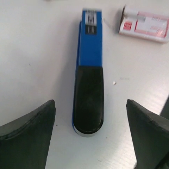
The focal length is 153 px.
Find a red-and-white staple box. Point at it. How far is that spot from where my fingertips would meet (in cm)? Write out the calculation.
Where the fingertips would meet: at (90, 103), depth ≈ 14.9 cm
Red-and-white staple box: at (146, 25), depth ≈ 20.2 cm
Ahead = object depth − fingertip depth = 20.2 − 14.9 = 5.3 cm
Right of the fingertips ≈ 7.3 cm
Down from the fingertips ≈ -9.8 cm
Distance = √(ahead² + right² + down²) = √(5.3² + 7.3² + (-9.8)²) = 13.3 cm
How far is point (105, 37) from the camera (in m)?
0.21
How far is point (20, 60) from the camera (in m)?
0.20
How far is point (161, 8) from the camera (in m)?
0.23
